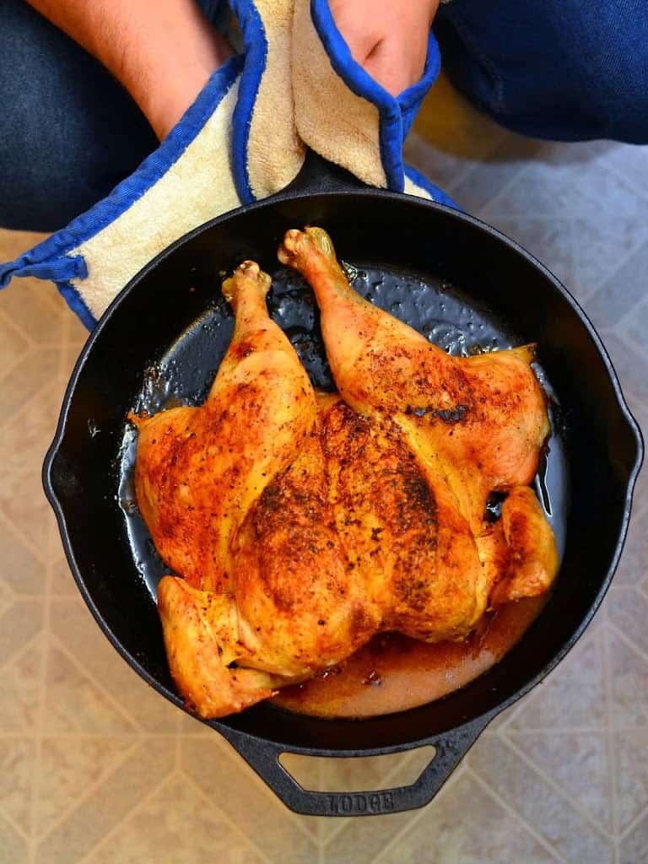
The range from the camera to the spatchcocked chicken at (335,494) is 635 millimetres.
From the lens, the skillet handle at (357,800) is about 641 millimetres away.
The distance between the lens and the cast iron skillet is 722 millimetres.
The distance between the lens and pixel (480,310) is 734 millimetres.
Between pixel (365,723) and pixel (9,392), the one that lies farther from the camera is pixel (9,392).
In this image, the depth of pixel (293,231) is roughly 688 millimetres.
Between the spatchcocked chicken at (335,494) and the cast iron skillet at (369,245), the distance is 171 millimetres.
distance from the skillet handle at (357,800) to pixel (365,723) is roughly 53 millimetres
